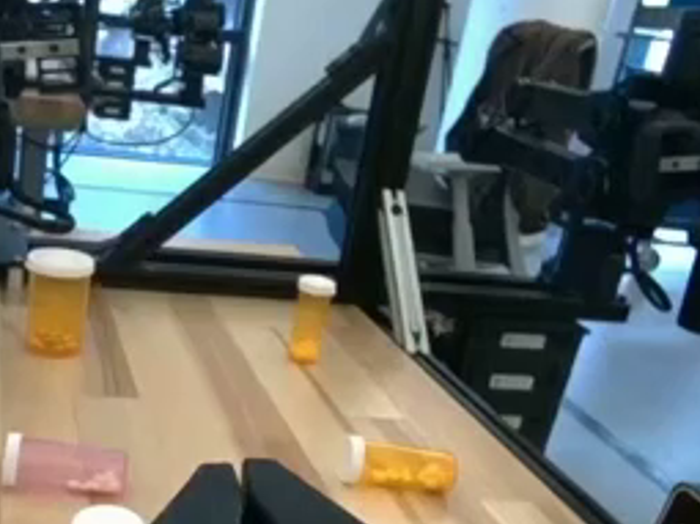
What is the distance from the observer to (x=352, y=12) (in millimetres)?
5008

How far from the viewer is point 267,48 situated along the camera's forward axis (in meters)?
4.877

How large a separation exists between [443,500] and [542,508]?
59mm

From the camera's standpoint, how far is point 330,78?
781 millimetres

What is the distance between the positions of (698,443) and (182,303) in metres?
2.639

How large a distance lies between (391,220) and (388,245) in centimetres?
2.2

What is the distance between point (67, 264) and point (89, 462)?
19.4cm

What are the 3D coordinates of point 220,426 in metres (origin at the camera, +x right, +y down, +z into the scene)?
(-0.080, 0.102, 0.541)

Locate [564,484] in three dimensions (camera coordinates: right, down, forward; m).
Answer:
(0.124, 0.134, 0.560)

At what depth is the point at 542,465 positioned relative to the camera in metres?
0.581

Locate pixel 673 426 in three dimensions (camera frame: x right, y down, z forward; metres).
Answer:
(1.019, 0.544, 3.123)

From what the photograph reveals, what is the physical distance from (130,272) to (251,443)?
0.950 feet

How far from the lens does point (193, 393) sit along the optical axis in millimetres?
582

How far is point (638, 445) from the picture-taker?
291.3 cm

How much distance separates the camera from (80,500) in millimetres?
423

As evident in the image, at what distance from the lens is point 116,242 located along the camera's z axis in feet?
2.510

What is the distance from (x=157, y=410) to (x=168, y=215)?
26.6cm

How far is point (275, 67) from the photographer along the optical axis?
16.154ft
